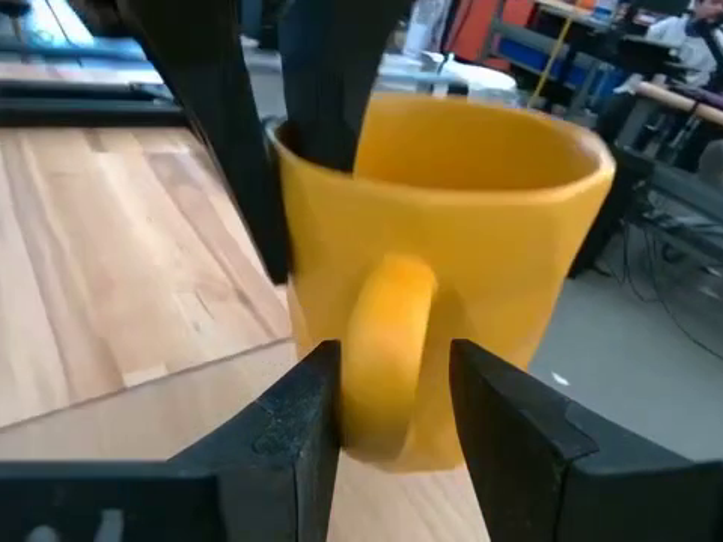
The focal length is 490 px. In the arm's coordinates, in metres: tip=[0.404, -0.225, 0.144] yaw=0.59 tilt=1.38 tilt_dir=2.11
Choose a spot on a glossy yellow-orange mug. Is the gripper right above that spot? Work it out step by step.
Glossy yellow-orange mug: at (437, 235)
Going straight down, the gripper lands at: (403, 354)
Offset right in the picture ≈ -0.001 m
Offset up in the picture ≈ 0.006 m
Picture right, in the arm's axes = (cos(yaw), sin(yaw)) = (cos(0.59), sin(0.59)) = (0.831, 0.556)
Picture up, in the arm's axes = (-sin(yaw), cos(yaw)) = (-0.556, 0.831)
Move = offset right × picture right + offset up × picture up = -0.001 × (0.831, 0.556) + 0.006 × (-0.556, 0.831) = (-0.004, 0.004) m
Goal = tip + move = (0.404, -0.225) + (-0.004, 0.004) = (0.400, -0.221) m
Length of the move = √((-0.004)² + 0.004²) = 0.006 m
Lined up (within 0.02 m)? 0.006 < 0.02, so yes
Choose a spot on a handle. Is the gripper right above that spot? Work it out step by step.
Handle: at (383, 345)
Going straight down, the gripper lands at: (403, 354)
Offset right in the picture ≈ -0.008 m
Offset up in the picture ≈ -0.012 m
Picture right, in the arm's axes = (cos(yaw), sin(yaw)) = (cos(0.59), sin(0.59)) = (0.831, 0.556)
Picture up, in the arm's axes = (-sin(yaw), cos(yaw)) = (-0.556, 0.831)
Move = offset right × picture right + offset up × picture up = -0.008 × (0.831, 0.556) + (-0.012) × (-0.556, 0.831) = (0.000, -0.014) m
Goal = tip + move = (0.404, -0.225) + (0.000, -0.014) = (0.404, -0.239) m
Length of the move = √(0.000² + (-0.014)²) = 0.014 m
Lined up (within 0.02 m)? 0.014 < 0.02, so yes
